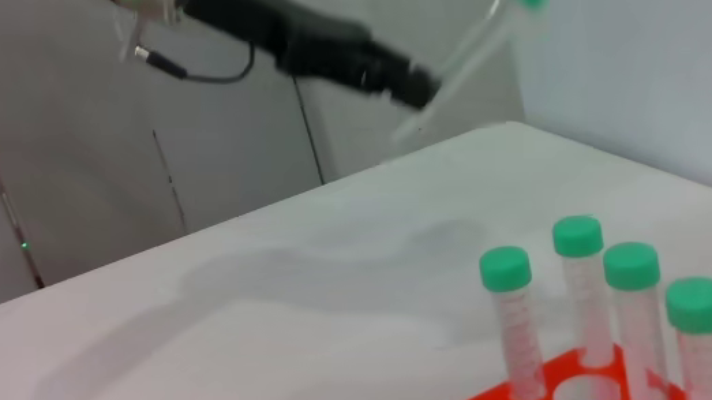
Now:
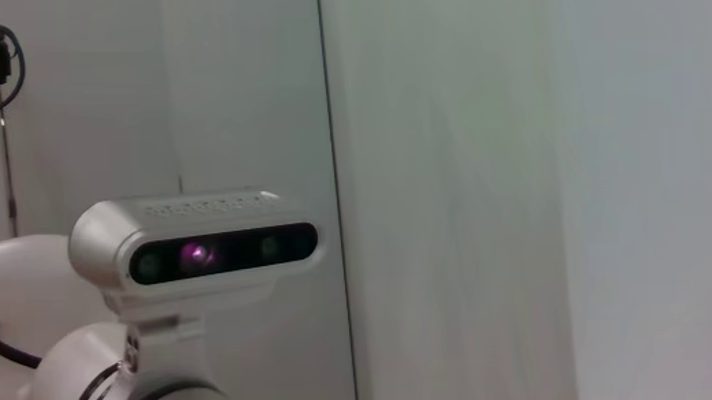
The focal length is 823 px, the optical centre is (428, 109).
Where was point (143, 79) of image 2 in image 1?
out of view
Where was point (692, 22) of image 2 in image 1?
out of view
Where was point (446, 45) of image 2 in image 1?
out of view
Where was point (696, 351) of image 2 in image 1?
out of view
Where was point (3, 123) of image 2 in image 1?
out of view
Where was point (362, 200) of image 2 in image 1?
out of view
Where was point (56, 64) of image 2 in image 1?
out of view
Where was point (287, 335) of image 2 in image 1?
[237, 92]
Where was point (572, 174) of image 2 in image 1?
out of view
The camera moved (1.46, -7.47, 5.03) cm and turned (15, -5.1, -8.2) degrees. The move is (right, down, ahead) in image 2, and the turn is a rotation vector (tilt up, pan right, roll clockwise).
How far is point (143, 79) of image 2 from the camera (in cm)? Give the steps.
Match in image 1: out of view, so can't triangulate
Estimated depth ~ 147.9 cm
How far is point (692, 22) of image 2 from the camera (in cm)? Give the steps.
Match in image 1: out of view, so can't triangulate
Estimated depth ~ 57.7 cm
